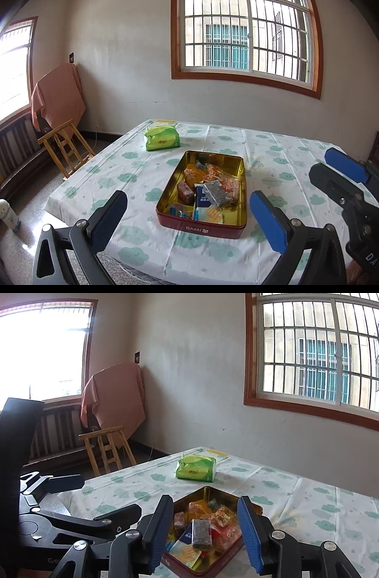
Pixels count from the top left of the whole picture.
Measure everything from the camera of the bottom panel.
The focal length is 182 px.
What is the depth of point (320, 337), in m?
1.061
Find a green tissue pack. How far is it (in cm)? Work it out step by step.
Location: (196, 469)
Edge pixels: (177, 465), (215, 470)
Size in the image = √((215 - 177)² + (470 - 465)²) = 38 px
Actual size ≈ 14.0 cm
Distance = focal length · actual size / size in the image = 182 · 14.0 / 38 = 67.1 cm
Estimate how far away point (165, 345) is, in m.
1.956
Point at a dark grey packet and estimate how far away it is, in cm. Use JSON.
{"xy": [201, 533], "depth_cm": 31.6}
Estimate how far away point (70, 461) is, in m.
1.859
